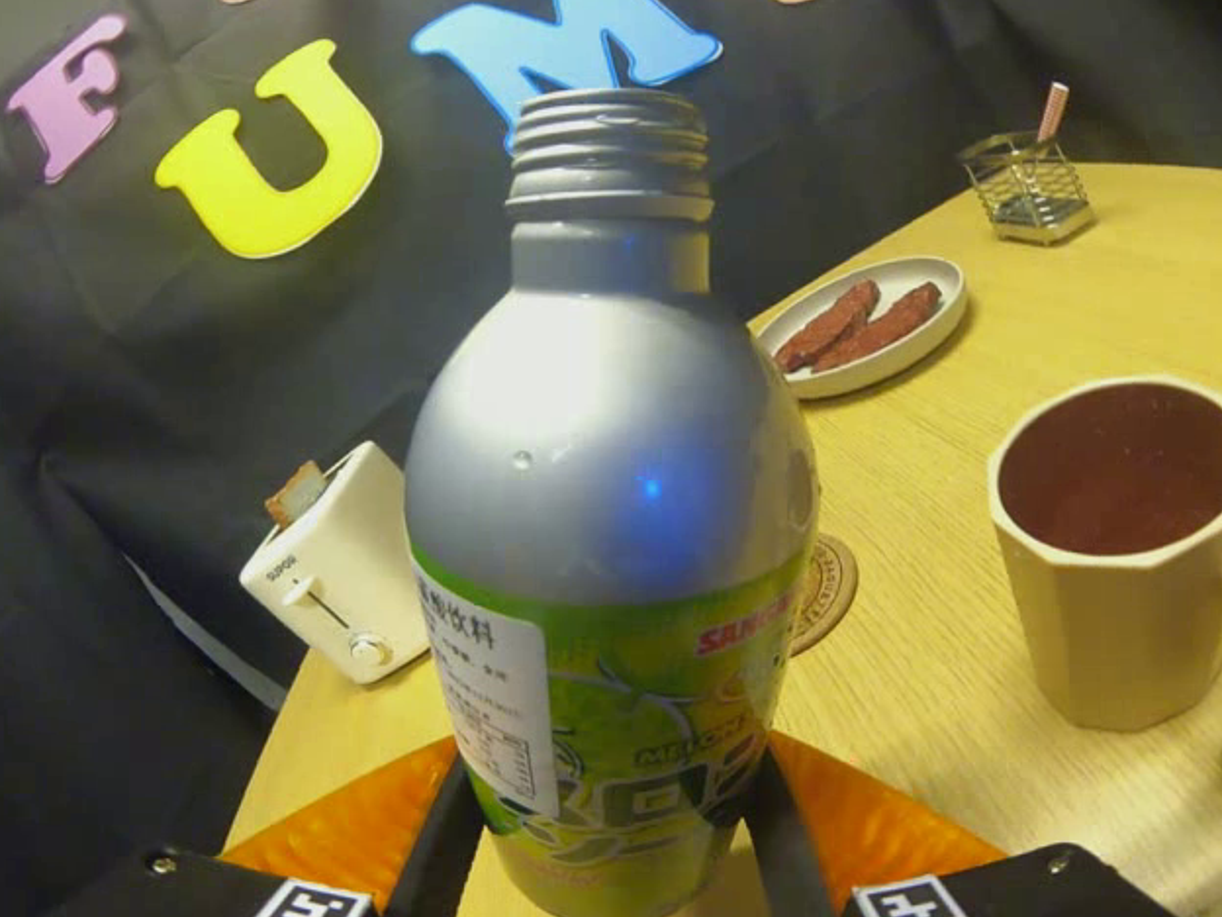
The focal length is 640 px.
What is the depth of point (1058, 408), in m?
0.151
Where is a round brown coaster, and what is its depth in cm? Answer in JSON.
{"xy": [825, 592], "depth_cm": 28.4}
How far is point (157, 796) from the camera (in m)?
0.565
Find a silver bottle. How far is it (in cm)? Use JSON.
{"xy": [610, 467], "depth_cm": 7.3}
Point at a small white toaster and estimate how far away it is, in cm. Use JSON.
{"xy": [341, 565], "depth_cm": 42.3}
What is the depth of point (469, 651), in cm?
8.8
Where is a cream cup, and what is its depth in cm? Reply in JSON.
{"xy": [1119, 575], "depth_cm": 10.5}
